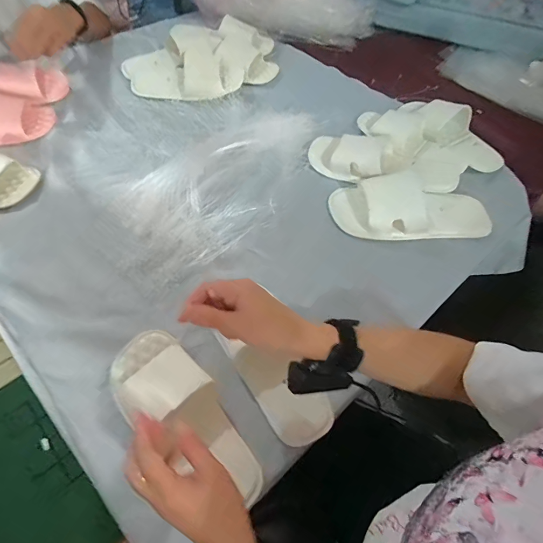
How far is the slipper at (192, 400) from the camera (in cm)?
43.7
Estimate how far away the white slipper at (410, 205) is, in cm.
63.4
